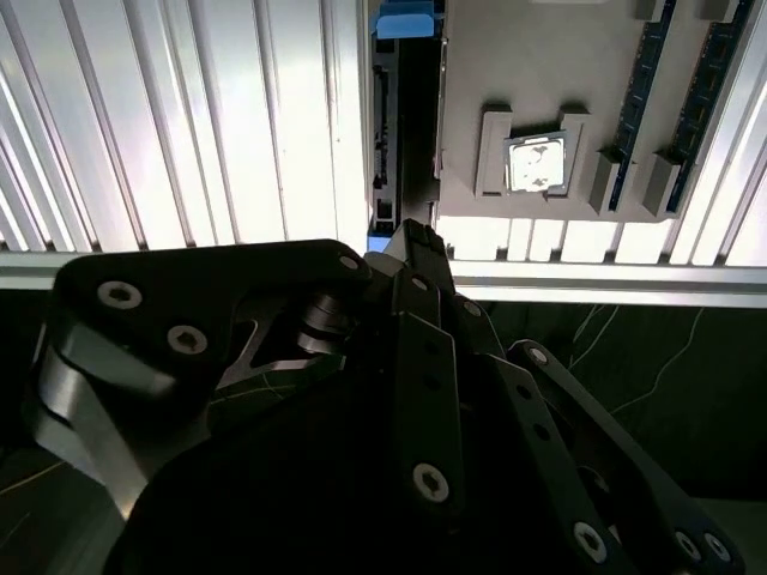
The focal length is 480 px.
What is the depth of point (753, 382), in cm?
145.6
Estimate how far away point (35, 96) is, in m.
0.313
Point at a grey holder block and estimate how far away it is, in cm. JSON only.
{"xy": [664, 174], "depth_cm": 29.0}
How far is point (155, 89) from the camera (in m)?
0.306
